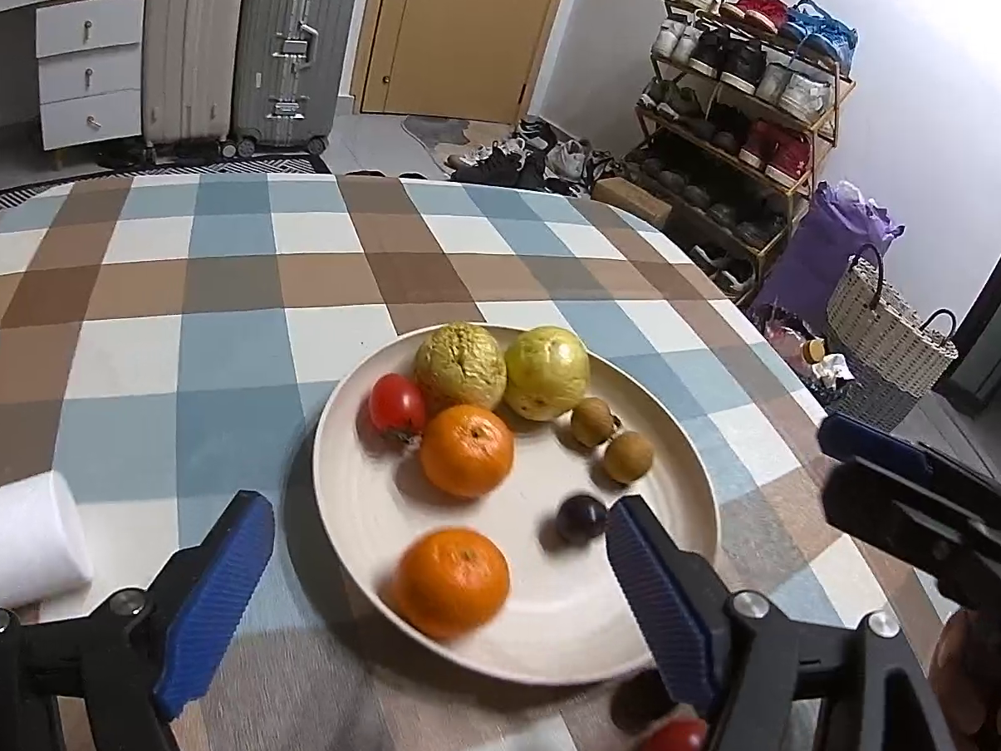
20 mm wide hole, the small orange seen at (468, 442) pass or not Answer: No
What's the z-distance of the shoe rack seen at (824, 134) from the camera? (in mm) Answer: Close to 1125 mm.
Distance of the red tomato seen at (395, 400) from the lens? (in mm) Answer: About 232 mm from the camera.
